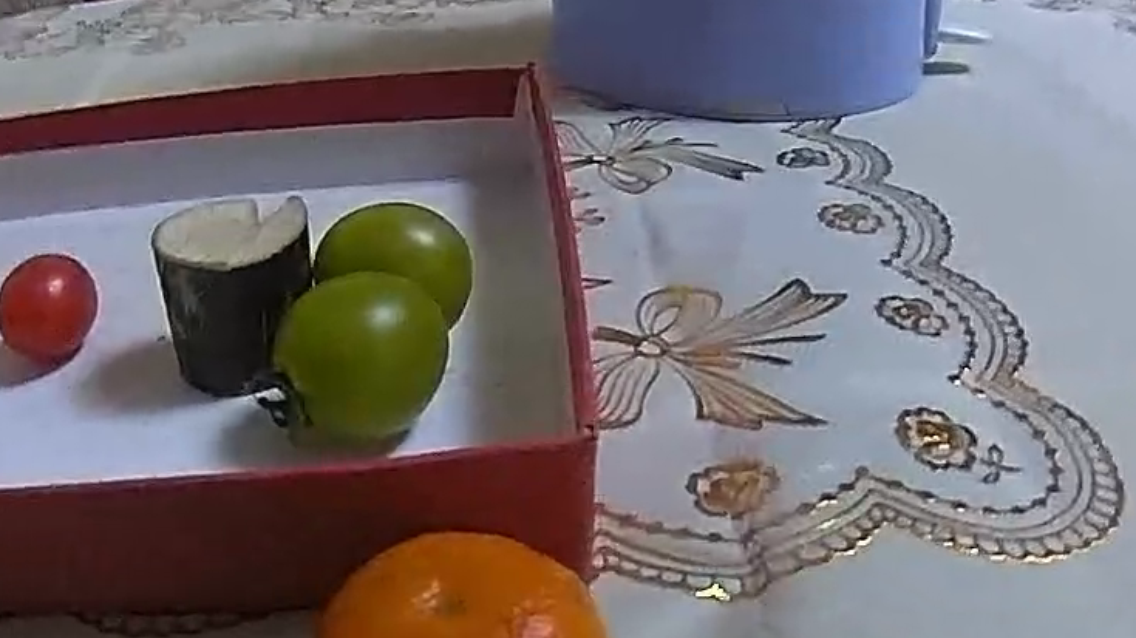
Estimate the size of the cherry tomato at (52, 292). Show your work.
Actual size ≈ 2.8 cm
Edge pixels: (20, 357), (71, 255)
Apparent size = √((71 − 20)² + (357 − 255)²) = 114 px
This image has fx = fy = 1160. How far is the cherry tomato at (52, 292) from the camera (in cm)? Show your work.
Depth = focal length × actual size / apparent size = 1160 × 2.8 / 114 = 28.5 cm
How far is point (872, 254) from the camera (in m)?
0.291
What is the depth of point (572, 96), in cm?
41.4
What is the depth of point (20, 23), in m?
0.613
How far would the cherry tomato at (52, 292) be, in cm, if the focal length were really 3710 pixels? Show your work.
Depth = focal length × actual size / apparent size = 3710 × 2.8 / 114 = 91.1 cm
